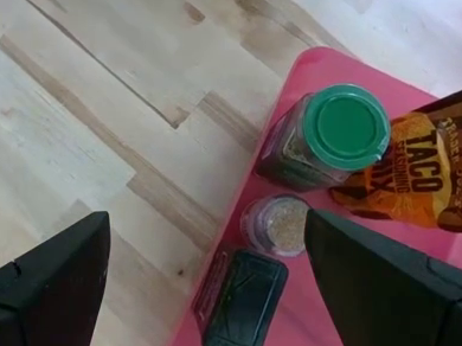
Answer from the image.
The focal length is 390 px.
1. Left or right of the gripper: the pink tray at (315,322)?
Right
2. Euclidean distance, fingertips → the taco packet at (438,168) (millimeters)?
167 mm
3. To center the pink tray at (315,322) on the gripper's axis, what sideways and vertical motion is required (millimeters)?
Right: 88 mm, down: 150 mm
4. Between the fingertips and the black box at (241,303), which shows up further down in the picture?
The black box at (241,303)
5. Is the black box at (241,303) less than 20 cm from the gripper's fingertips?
Yep
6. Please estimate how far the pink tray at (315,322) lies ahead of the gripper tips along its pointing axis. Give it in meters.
0.13 m
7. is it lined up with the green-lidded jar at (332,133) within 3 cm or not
Nope
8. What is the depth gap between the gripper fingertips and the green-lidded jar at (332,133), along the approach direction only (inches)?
3 in
